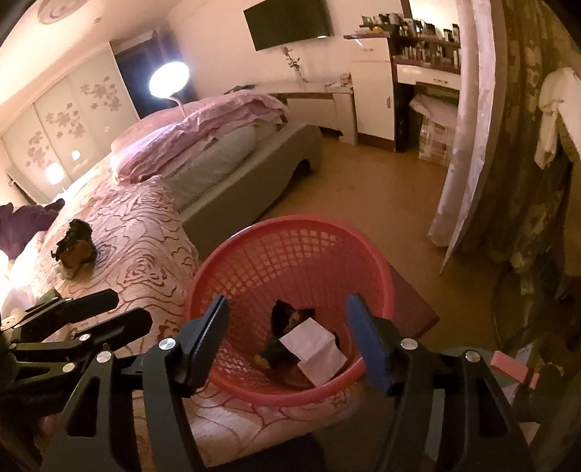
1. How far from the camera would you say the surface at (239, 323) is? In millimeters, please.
Its depth is about 295 mm.
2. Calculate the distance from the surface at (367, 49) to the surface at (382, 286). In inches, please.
Looks like 54.9 in.
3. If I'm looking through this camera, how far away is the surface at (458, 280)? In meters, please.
Maybe 0.678 m.
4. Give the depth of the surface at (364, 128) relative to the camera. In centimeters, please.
Roughly 140.9 cm from the viewpoint.
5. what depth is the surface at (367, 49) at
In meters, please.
Depth: 0.953 m.
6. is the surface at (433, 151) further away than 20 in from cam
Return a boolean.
True
